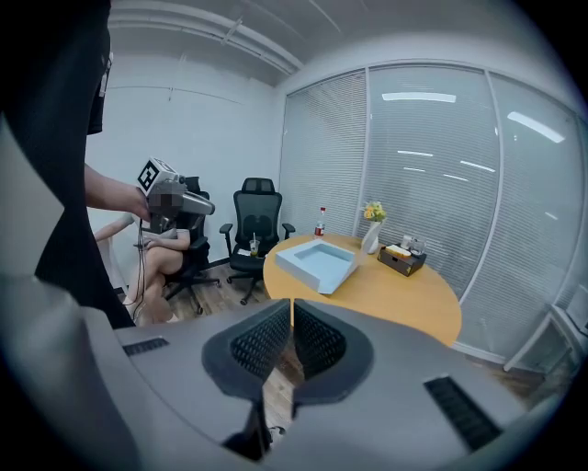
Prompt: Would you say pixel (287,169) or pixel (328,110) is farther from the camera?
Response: Pixel (287,169).

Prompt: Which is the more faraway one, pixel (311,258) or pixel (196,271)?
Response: Pixel (196,271).

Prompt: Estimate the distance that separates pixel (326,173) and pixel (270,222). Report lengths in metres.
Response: 0.80 metres.

